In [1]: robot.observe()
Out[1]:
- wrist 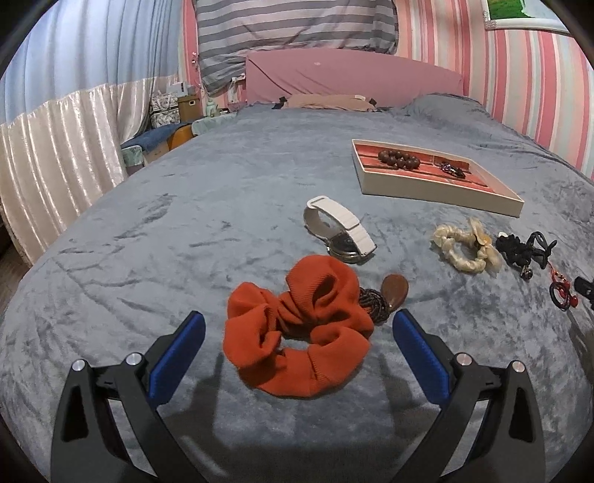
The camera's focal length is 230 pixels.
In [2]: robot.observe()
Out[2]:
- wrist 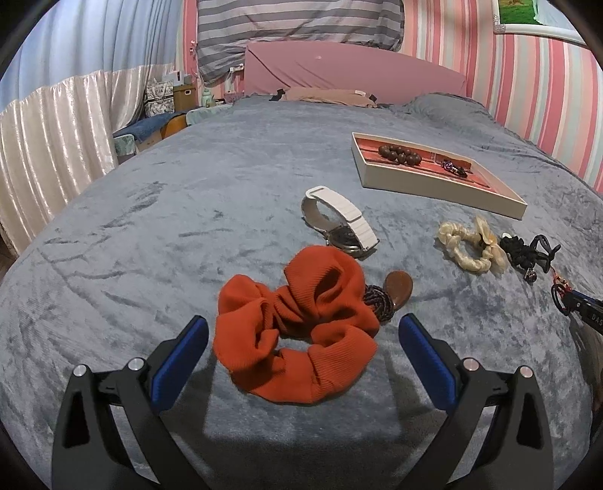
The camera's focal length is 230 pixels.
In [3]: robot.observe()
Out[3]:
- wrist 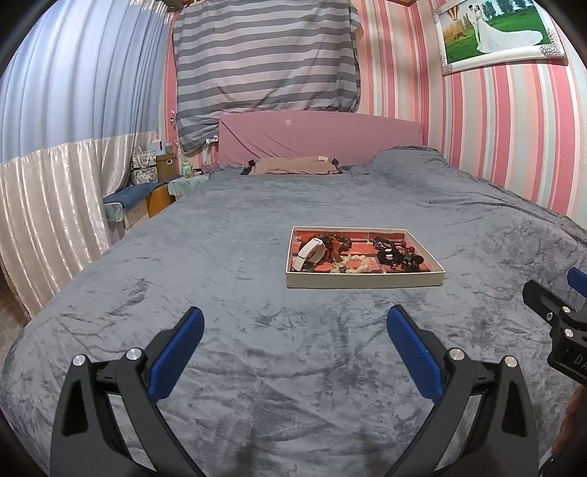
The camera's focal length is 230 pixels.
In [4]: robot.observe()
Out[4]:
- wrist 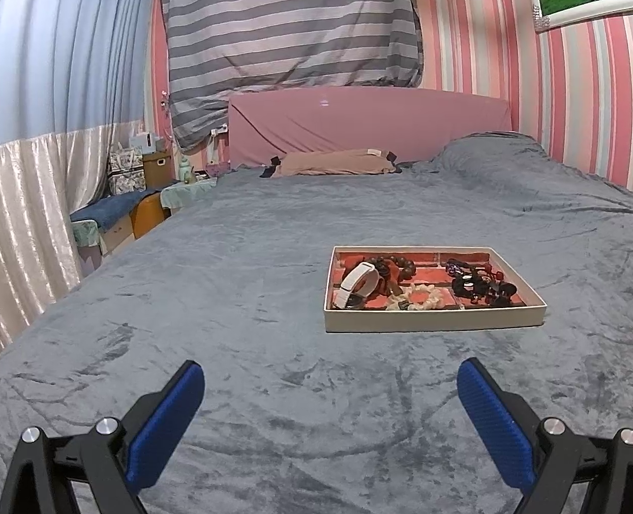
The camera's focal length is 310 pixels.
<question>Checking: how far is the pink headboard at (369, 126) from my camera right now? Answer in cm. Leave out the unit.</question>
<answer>191</answer>
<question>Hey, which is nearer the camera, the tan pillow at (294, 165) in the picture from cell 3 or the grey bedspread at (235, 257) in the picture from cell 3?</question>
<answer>grey bedspread</answer>
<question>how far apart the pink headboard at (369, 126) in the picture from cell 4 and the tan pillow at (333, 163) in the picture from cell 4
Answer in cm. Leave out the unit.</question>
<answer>39</answer>
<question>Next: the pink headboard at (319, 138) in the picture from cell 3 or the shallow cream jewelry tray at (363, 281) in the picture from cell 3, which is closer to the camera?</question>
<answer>shallow cream jewelry tray</answer>
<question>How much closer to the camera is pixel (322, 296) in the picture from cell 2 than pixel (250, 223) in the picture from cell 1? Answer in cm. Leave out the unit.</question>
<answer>15</answer>
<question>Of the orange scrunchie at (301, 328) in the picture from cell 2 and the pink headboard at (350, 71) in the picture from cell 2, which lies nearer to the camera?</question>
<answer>orange scrunchie</answer>
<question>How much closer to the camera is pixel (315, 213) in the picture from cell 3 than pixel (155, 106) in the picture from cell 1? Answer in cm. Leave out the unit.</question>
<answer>61</answer>
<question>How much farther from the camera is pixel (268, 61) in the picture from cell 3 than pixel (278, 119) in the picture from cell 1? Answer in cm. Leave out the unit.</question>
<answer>64</answer>
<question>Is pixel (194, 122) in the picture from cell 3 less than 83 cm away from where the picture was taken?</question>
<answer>no</answer>
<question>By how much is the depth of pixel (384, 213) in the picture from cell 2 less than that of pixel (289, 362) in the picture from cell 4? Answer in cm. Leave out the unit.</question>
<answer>10</answer>
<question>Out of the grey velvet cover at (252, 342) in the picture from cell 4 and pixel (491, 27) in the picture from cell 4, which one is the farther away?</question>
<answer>pixel (491, 27) in the picture from cell 4</answer>
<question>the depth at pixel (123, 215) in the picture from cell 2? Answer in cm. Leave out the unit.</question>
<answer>24</answer>
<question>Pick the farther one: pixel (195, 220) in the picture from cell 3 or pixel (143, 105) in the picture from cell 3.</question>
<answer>pixel (143, 105) in the picture from cell 3</answer>
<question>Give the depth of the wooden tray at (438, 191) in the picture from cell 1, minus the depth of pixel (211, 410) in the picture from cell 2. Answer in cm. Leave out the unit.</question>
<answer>20</answer>
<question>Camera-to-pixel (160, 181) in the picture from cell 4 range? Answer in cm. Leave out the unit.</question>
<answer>207</answer>
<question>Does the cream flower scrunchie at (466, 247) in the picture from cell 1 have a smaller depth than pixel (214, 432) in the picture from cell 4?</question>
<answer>yes</answer>
